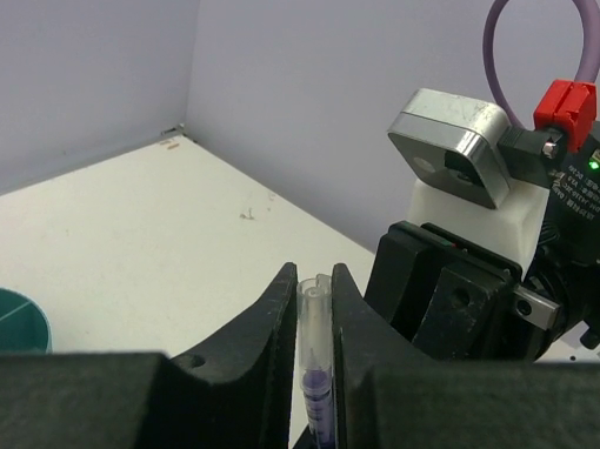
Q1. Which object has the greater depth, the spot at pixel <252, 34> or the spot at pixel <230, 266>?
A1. I think the spot at pixel <252, 34>.

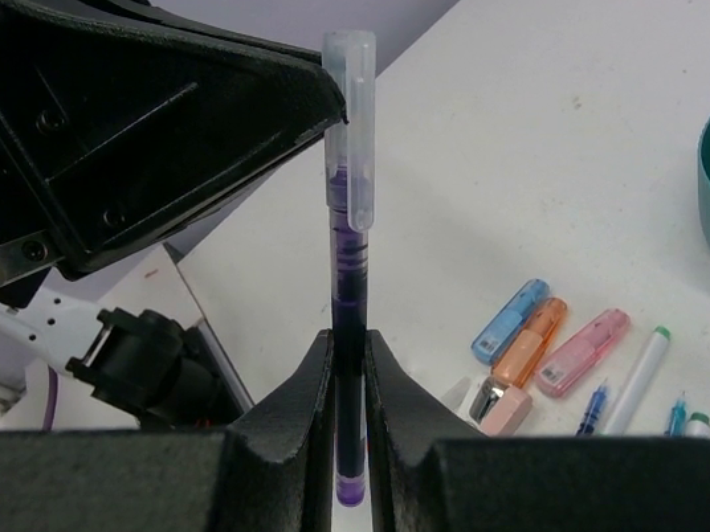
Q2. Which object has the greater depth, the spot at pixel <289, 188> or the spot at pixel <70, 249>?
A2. I think the spot at pixel <289, 188>.

